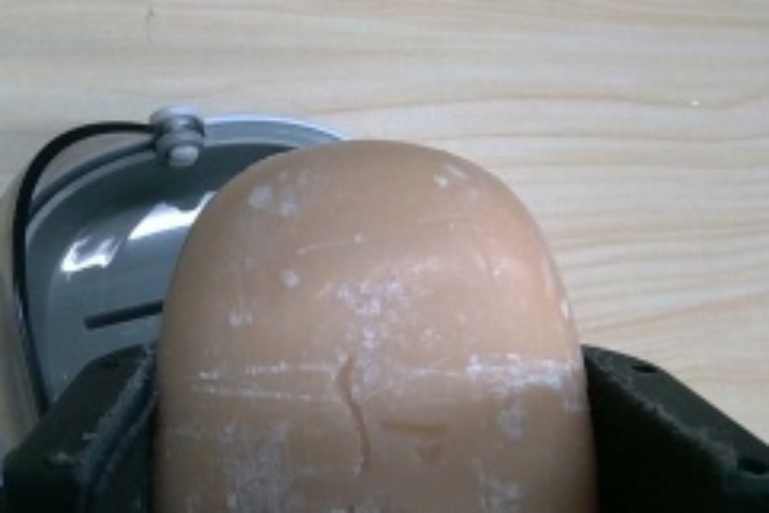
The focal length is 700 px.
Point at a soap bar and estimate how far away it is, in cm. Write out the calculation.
Pixel: (374, 485)
Endpoints: (157, 436), (588, 436)
Apparent size = 588 - 157 = 431 px
True size ≈ 5.1 cm
Depth = focal length × true size / apparent size = 700 × 5.1 / 431 = 8.3 cm
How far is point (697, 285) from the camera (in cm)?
24.5
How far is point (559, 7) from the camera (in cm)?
24.3
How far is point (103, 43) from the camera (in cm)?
17.6
